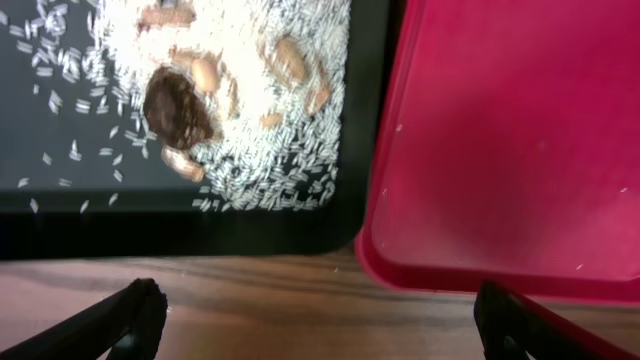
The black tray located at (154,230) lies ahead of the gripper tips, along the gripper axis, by nine centimetres.
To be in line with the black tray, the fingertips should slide ten centimetres left.
